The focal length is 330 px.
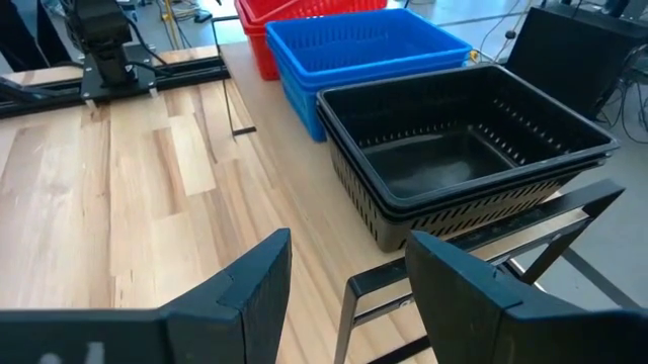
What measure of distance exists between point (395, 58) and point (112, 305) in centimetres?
39.5

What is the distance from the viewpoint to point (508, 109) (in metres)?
0.252

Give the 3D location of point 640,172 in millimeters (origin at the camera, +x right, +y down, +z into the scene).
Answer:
(1741, -62, 1776)

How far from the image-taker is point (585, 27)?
1.772 m

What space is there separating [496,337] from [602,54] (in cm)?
238.6

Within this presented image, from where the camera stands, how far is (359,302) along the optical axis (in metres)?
0.165

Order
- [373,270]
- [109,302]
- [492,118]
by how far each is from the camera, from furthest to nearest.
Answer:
[109,302], [492,118], [373,270]

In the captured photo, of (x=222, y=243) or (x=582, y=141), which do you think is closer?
(x=582, y=141)

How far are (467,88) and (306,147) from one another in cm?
14.1

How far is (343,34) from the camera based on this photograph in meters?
0.339

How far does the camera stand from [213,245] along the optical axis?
0.390 m

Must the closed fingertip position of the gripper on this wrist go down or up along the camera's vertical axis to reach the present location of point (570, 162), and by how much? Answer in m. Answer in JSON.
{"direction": "up", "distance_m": 0.031}

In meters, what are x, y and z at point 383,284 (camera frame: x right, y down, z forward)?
(0.030, 0.050, 0.163)

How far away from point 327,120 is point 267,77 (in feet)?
0.622

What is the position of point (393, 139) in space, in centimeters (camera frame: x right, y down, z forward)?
(5.8, -3.6, 26.7)

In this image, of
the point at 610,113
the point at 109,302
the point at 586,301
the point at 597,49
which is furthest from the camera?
the point at 610,113

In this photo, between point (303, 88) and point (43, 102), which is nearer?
point (303, 88)

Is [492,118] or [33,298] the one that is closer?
[492,118]

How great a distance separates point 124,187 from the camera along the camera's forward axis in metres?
0.451

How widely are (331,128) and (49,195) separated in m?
0.441

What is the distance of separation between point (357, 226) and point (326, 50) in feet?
0.672

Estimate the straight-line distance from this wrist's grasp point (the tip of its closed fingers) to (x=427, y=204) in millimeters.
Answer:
64

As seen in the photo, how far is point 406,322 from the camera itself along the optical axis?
335 mm

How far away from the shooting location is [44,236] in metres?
0.390

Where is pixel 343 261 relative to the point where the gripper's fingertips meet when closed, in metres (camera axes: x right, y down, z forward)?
(0.003, 0.031, 0.098)

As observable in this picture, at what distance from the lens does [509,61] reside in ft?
7.109

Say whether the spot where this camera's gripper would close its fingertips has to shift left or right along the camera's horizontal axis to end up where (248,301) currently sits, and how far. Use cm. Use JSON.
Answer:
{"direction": "left", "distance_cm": 2.4}
